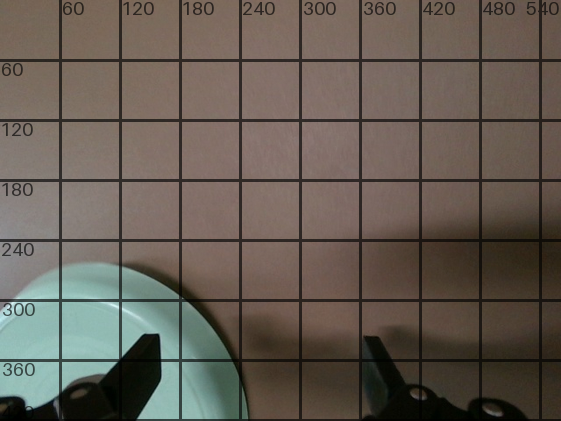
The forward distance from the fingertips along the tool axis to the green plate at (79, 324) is 3.7 centimetres.
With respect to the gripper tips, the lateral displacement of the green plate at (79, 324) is 11.2 centimetres left.
